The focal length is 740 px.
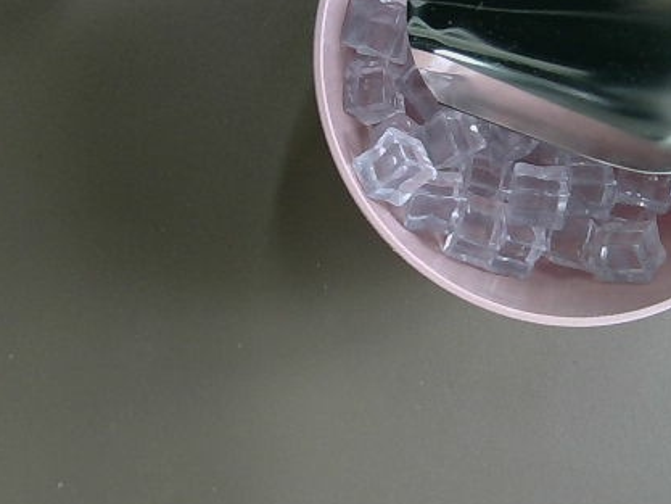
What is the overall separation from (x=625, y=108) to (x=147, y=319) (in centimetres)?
23.7

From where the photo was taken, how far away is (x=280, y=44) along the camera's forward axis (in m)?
0.367

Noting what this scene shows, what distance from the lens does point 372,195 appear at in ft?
0.965

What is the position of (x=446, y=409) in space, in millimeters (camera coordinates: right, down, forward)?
(55, 79, 371)

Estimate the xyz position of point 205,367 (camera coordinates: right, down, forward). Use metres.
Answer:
(-0.062, 0.055, 0.368)

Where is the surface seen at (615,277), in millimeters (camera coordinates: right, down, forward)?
(119, 11, 308)

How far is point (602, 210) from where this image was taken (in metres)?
0.314

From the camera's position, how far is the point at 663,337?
0.373 metres

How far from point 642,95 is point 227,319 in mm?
215

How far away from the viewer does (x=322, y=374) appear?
1.211 feet

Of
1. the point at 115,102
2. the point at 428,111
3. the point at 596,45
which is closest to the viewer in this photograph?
the point at 596,45

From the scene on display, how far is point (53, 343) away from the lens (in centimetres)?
36.6

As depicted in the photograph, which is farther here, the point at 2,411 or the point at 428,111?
the point at 2,411

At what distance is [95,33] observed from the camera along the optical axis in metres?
0.365

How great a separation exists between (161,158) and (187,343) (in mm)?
90

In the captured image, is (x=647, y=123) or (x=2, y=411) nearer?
(x=647, y=123)

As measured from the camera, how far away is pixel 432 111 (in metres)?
0.307

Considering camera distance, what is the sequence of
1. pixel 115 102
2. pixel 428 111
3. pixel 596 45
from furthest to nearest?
pixel 115 102
pixel 428 111
pixel 596 45

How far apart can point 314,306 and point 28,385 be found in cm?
13.7

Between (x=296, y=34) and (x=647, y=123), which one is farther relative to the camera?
(x=296, y=34)

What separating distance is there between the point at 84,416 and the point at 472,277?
19.5cm

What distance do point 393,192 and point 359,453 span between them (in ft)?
0.461

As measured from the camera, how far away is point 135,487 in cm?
36.8
